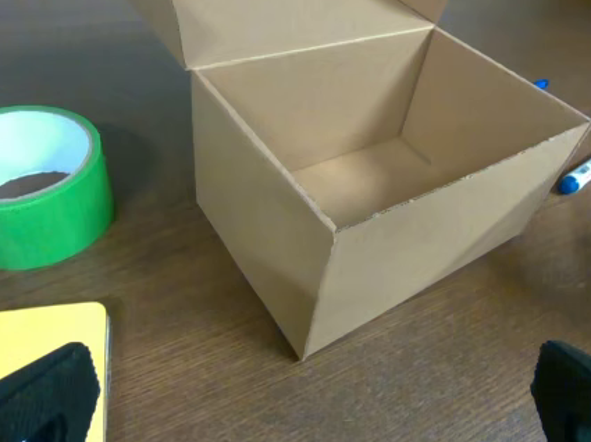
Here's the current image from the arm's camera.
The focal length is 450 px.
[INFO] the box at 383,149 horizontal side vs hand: Right
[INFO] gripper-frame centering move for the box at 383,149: Right: 5 centimeters, then down: 5 centimeters
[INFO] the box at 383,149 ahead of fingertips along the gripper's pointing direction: 29 centimeters
